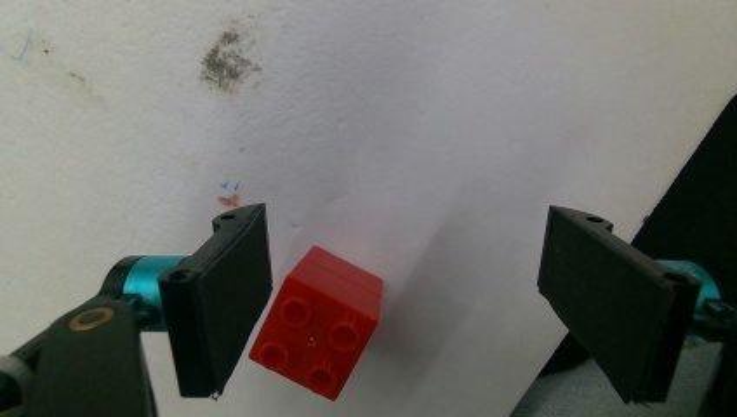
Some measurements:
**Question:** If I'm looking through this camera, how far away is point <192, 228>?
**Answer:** Close to 6.1 inches.

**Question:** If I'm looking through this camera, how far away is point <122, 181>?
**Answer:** Close to 6.1 inches.

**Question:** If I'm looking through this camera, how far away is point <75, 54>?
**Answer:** Close to 5.9 inches.

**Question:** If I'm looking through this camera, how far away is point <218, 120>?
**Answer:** Close to 5.9 inches.

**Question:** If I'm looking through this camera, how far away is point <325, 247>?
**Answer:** Close to 6.0 inches.

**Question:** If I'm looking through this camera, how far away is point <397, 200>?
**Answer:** Close to 5.8 inches.

